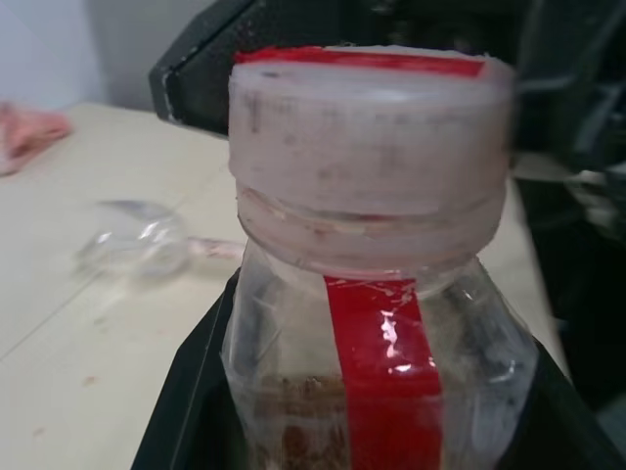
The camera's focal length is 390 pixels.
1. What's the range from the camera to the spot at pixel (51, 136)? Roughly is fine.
54 cm.
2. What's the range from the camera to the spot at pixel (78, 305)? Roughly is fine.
30 cm.
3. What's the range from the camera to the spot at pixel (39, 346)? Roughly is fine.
27 cm.
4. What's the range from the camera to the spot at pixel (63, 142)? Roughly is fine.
55 cm.
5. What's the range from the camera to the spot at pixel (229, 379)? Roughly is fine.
6 cm.
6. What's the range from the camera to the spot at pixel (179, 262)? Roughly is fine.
33 cm.
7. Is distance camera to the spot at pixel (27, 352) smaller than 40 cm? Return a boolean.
True
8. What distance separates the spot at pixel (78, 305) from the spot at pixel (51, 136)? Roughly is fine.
37 cm.
